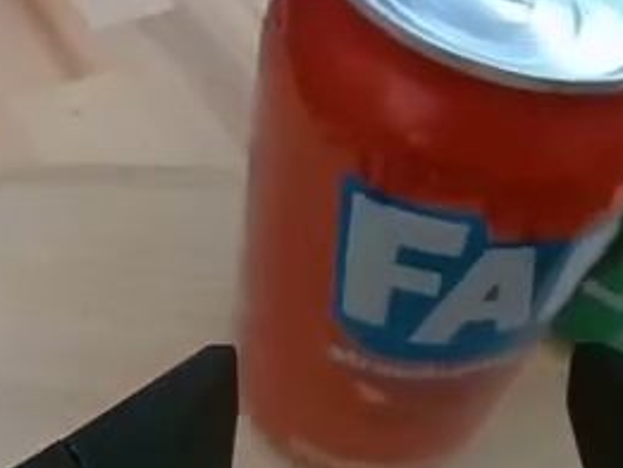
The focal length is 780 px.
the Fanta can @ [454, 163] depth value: 3.9 in
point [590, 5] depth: 4.0 in
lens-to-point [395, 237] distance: 4.3 in
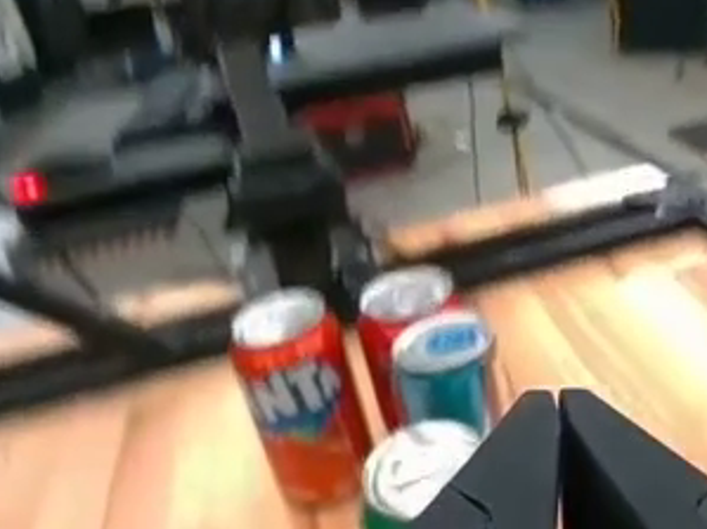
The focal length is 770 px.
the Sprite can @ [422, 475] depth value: 11.7 in
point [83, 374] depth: 26.9 in
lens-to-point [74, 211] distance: 39.9 in
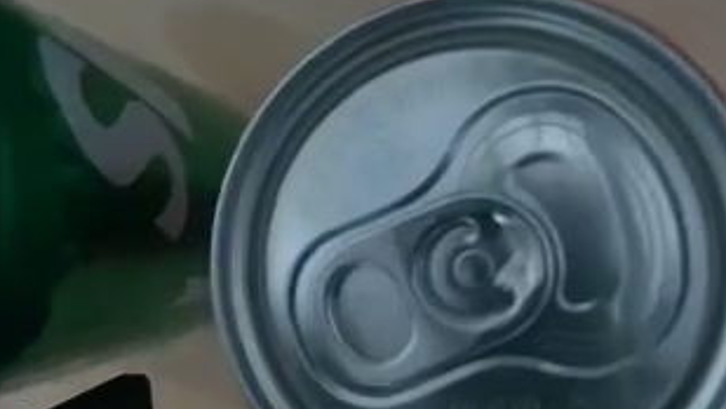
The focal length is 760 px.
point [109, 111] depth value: 4.5 in
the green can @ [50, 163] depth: 3.9 in
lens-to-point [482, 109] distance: 3.0 in
